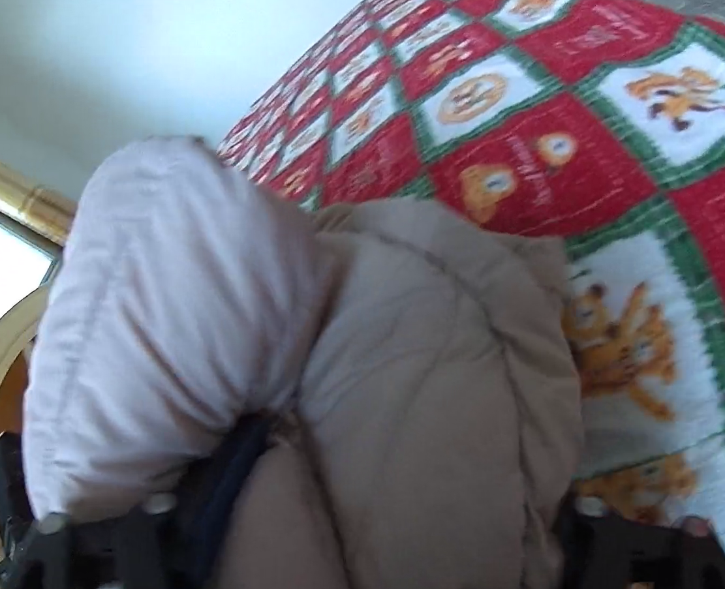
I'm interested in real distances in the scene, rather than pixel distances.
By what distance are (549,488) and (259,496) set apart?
66 millimetres

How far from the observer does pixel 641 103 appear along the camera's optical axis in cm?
13.2

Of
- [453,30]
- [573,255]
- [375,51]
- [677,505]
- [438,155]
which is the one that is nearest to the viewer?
[677,505]

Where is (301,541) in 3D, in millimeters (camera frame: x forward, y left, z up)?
(73, 14, -53)

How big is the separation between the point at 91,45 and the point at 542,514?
8.054ft

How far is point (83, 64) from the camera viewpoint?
1511 mm

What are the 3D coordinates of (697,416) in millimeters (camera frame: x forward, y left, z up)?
(74, -88, -30)

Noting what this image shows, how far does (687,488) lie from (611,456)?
2.5 cm

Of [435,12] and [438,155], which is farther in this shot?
[435,12]

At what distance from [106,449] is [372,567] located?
0.07 m

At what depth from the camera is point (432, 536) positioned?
69 millimetres

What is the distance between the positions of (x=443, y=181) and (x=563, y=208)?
76mm

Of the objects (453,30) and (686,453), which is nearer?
(686,453)

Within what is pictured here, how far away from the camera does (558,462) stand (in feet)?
0.26

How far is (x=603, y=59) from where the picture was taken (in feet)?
0.52

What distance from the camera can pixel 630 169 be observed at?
0.12m

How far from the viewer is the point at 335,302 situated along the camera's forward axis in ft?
0.34

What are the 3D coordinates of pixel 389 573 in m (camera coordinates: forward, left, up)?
(0.067, -0.005, -0.057)

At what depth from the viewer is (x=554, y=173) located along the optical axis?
15.2 centimetres

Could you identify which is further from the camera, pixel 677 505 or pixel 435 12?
pixel 435 12

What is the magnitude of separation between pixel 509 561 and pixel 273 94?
3.437 feet

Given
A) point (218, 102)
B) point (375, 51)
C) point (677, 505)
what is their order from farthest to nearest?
point (218, 102)
point (375, 51)
point (677, 505)

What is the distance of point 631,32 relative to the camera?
152 mm
